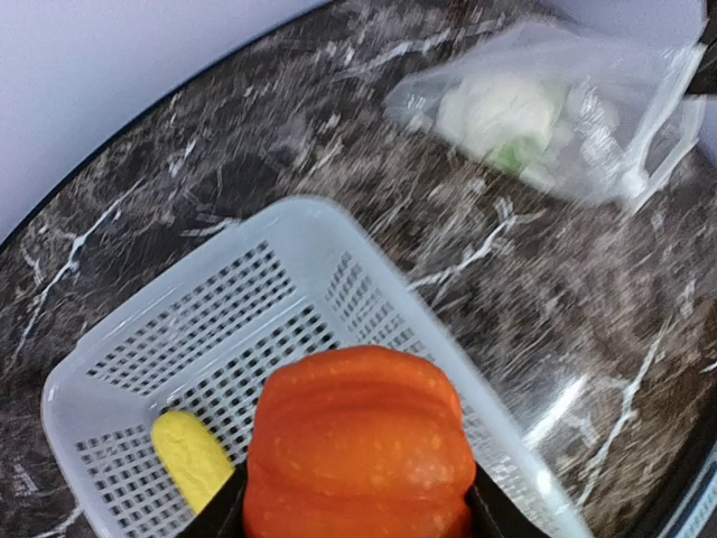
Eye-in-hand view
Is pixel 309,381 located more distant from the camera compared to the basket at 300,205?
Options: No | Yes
No
